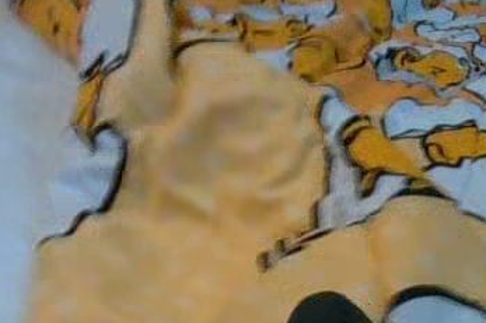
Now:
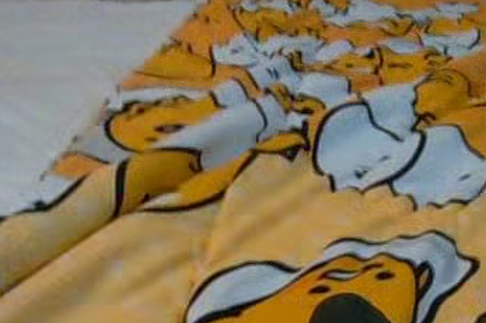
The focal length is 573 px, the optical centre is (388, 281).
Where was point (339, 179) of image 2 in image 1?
hidden
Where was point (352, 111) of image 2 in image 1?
hidden
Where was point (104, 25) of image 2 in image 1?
out of view
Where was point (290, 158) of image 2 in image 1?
hidden
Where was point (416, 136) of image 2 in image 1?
hidden
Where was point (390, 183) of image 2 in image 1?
hidden
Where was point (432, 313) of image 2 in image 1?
hidden
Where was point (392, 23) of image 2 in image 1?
out of view
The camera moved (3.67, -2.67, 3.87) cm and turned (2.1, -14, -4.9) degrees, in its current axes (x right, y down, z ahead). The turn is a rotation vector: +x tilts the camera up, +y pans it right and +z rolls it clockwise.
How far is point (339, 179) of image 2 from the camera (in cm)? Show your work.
Match in image 1: hidden, so can't triangulate
Depth by eye ~ 45.7 cm
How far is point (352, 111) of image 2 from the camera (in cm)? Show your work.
Match in image 1: hidden, so can't triangulate
Depth by eye ~ 52.4 cm
